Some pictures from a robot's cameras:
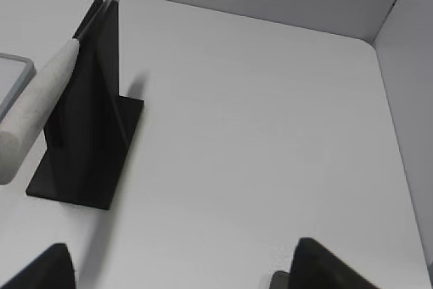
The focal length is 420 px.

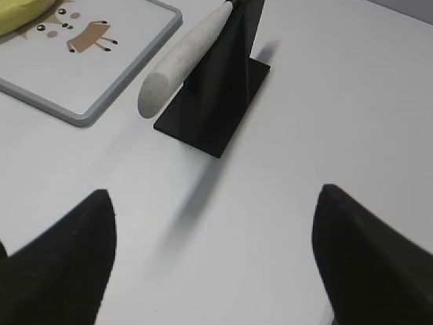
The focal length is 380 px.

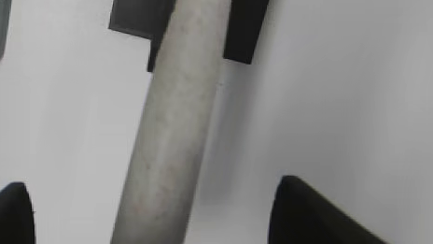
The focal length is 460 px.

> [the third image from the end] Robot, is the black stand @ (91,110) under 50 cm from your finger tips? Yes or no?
yes
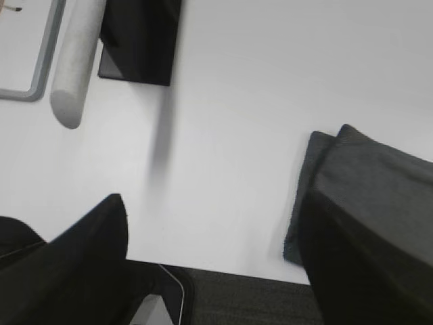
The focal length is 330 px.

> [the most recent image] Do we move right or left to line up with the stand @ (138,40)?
left
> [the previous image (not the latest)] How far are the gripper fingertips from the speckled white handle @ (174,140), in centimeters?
2.5 cm
